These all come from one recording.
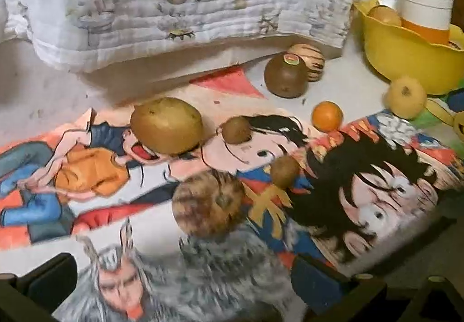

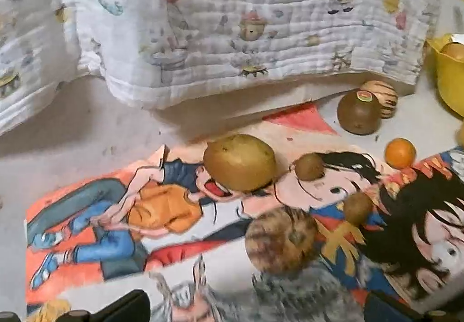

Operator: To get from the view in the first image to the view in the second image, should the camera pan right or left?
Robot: left
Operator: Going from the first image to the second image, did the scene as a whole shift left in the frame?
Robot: no
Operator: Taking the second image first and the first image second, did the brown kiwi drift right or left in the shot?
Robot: left
